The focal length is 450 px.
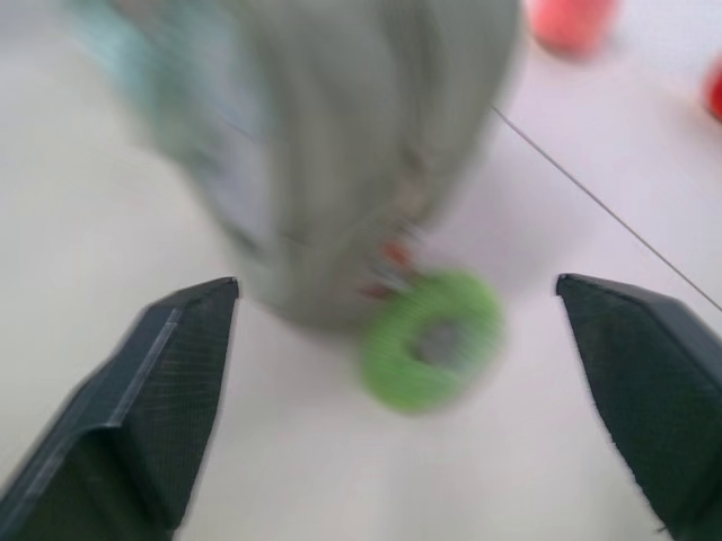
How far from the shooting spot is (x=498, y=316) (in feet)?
0.75

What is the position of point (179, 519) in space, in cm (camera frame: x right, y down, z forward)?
(-2.7, 3.8, 6.7)

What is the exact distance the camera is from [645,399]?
0.07 meters

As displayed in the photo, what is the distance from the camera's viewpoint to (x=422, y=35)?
145 mm

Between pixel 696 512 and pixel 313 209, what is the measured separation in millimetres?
126

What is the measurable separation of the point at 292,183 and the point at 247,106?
0.093 ft

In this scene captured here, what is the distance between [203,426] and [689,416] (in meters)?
0.08

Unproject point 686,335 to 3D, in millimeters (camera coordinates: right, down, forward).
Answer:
(50, 10, 66)

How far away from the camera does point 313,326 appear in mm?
218

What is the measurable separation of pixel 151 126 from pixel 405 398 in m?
0.16

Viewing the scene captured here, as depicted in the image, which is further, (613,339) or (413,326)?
(413,326)

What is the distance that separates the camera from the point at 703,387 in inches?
2.36

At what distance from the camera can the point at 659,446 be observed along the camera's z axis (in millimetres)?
69

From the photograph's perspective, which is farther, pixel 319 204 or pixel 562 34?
pixel 562 34

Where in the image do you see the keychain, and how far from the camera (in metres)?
(431,339), 0.221 metres

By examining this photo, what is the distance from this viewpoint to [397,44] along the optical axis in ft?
0.46

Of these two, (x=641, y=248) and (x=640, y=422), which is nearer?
(x=640, y=422)

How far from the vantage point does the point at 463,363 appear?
0.21 m
